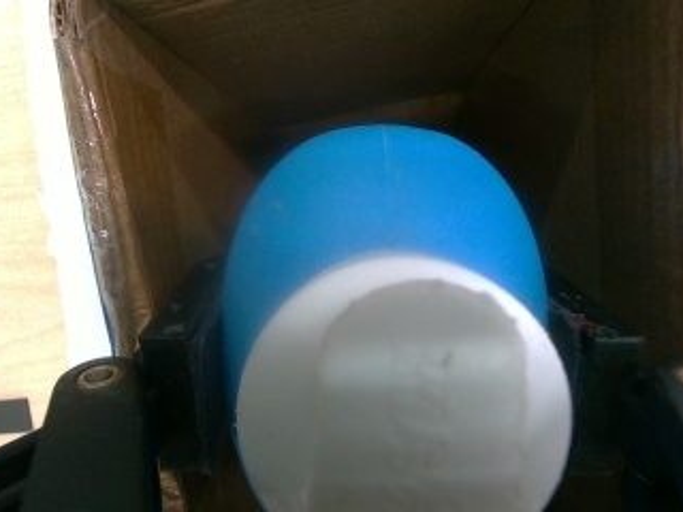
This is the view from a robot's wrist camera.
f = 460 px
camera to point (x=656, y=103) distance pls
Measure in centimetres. ~7.8 cm.
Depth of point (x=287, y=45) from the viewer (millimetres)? ~122 mm.
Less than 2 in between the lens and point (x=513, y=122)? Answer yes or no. No.
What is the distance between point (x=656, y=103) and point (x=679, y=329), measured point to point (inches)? ~1.5 in.
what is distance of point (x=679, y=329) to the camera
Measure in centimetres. ~7.0 cm.
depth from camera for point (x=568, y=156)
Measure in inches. ~4.4 in.
